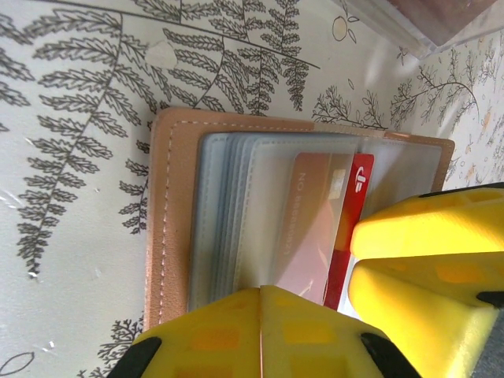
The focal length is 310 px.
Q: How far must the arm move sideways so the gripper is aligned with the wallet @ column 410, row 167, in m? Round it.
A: right: 0.08 m
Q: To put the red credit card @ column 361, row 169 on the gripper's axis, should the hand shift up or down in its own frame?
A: up
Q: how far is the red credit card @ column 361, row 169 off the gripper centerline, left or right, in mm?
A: right: 39 mm
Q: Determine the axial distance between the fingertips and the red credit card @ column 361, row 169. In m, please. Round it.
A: 0.04 m
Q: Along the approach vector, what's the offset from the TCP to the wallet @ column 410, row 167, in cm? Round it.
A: 7 cm
